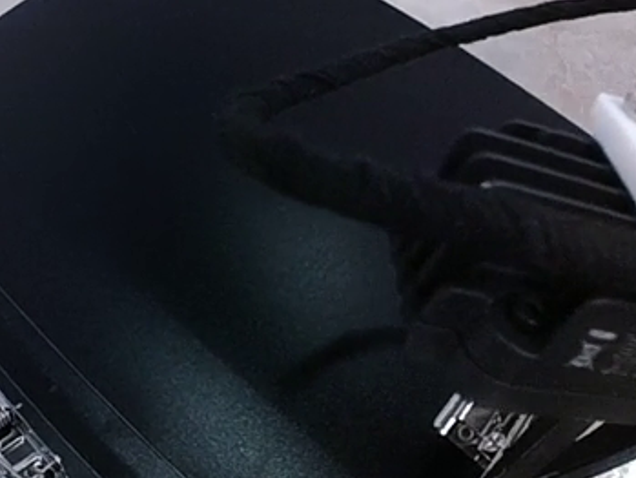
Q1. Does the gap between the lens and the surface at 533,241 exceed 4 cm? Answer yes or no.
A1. Yes.

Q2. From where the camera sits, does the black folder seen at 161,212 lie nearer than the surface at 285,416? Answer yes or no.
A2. No.

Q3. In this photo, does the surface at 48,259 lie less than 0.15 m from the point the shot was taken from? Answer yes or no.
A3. No.

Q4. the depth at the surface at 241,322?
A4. ~0.231 m.

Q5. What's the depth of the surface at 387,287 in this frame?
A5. ~0.243 m.

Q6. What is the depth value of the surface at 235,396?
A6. ~0.217 m.

